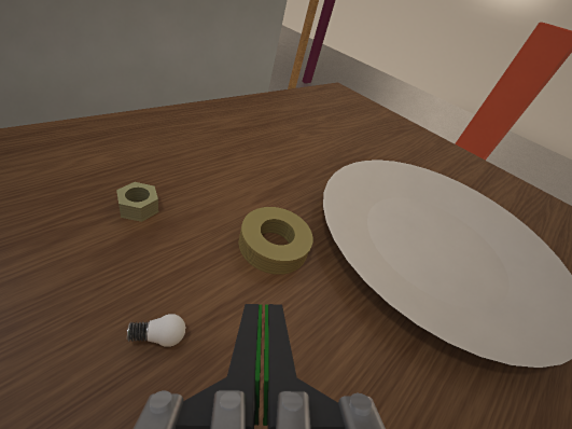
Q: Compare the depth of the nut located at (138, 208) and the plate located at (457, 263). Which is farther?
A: The plate
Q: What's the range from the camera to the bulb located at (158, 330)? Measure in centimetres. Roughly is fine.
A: Around 19 cm
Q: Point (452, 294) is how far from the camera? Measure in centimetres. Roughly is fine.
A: Around 29 cm
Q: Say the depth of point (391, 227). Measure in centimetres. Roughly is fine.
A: Around 34 cm
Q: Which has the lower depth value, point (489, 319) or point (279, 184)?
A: Point (489, 319)
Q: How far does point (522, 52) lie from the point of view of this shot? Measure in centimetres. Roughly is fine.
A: Around 122 cm
